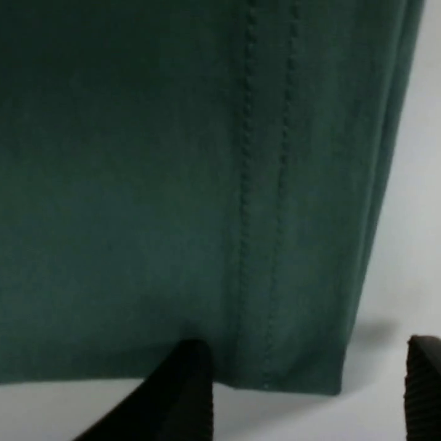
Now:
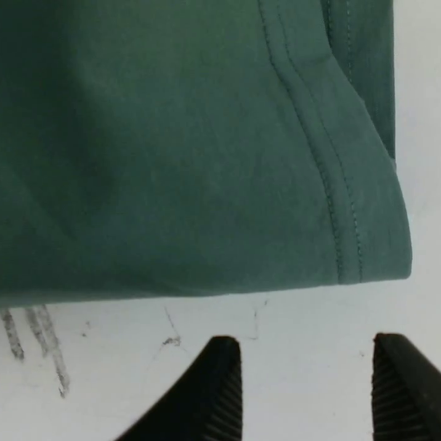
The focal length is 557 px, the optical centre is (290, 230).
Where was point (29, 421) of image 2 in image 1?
out of view
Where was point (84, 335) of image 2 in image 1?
out of view
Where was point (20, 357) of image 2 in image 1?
out of view
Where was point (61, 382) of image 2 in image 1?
out of view
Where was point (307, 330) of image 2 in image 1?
out of view
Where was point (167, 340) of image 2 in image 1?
out of view
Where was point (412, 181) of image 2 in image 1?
out of view
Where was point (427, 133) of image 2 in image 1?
out of view
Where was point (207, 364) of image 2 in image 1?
on the gripper
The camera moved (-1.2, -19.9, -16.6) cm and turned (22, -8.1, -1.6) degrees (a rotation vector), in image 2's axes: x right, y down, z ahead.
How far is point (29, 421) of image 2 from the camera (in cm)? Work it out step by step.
Same point in image 1: out of view, so can't triangulate
Depth by eye ≈ 22.5 cm
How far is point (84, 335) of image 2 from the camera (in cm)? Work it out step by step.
Same point in image 1: out of view, so can't triangulate
Depth by eye ≈ 21.7 cm
